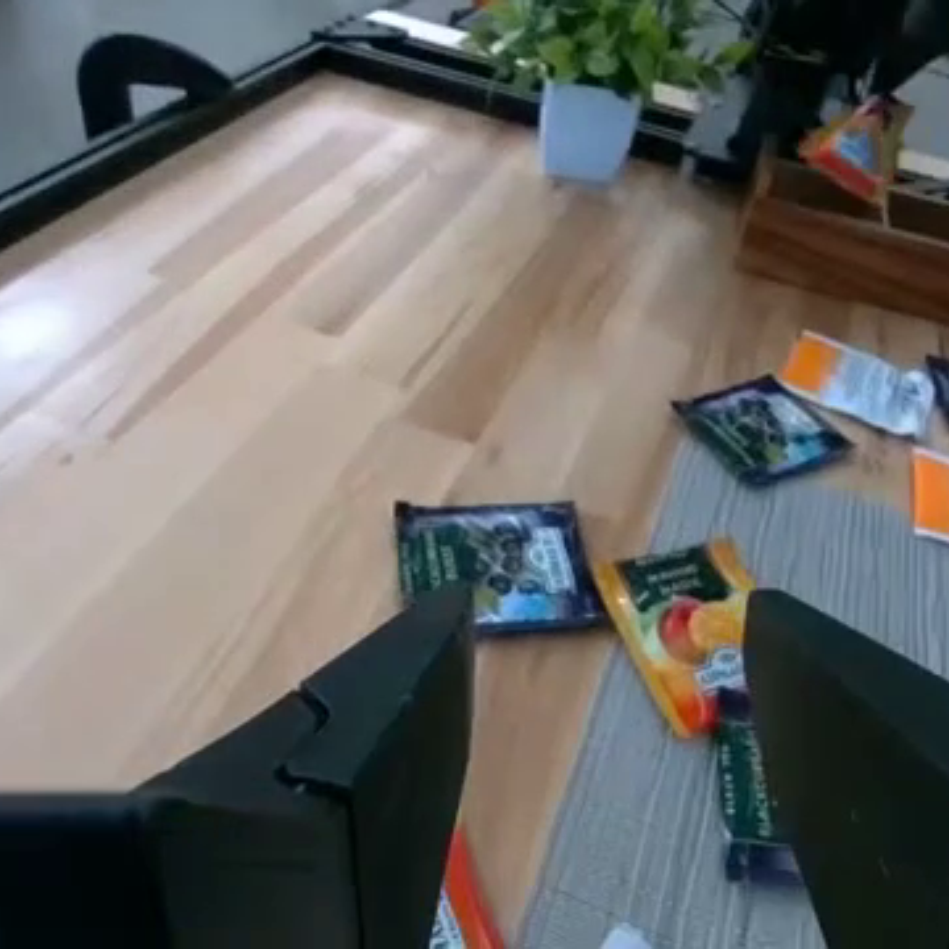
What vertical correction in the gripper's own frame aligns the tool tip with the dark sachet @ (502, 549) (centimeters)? Move 8.5 cm down.
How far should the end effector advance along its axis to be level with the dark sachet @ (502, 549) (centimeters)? The dark sachet @ (502, 549) is 21.1 cm ahead.
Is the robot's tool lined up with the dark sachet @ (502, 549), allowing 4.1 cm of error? No.
